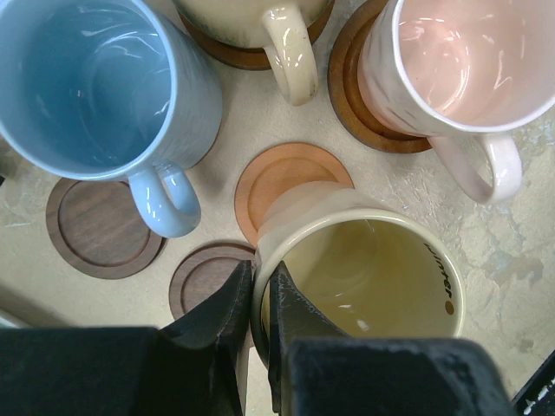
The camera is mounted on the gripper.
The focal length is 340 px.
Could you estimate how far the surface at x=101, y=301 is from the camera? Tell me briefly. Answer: Roughly 26.8 centimeters.
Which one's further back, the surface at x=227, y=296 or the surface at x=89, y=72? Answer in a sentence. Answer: The surface at x=89, y=72 is farther.
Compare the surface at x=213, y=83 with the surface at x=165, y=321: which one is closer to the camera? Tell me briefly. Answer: The surface at x=213, y=83, I think.
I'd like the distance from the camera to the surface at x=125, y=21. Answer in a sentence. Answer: It's about 18.9 centimeters away.
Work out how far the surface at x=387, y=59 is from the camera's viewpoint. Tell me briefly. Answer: Approximately 15.5 centimeters.
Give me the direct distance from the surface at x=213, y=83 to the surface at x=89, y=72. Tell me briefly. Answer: Looks like 8.4 centimeters.
